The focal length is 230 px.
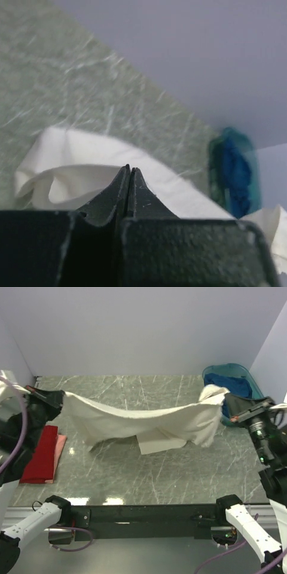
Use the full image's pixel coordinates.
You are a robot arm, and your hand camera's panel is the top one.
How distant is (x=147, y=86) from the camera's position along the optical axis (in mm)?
733

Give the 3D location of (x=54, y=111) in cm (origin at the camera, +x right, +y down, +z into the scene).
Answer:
(-19.4, -7.0, 51.0)

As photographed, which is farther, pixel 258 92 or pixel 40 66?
pixel 258 92

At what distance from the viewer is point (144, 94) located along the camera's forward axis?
2.342 feet

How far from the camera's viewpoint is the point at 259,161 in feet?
3.216

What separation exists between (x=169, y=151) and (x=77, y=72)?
0.352 meters

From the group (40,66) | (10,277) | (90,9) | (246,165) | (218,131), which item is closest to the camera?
(10,277)

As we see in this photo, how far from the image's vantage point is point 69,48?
57.4 centimetres

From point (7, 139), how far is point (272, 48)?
0.636 meters

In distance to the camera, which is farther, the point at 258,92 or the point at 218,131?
the point at 218,131

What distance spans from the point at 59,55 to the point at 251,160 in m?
0.797

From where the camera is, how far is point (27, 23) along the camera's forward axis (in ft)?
1.691

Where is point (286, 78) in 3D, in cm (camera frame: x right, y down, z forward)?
(39.8, -18.3, 65.1)

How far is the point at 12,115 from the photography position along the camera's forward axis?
17.71 inches

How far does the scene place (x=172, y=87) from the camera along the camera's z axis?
2.523 feet

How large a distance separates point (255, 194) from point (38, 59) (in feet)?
2.824

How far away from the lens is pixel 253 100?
0.749 m
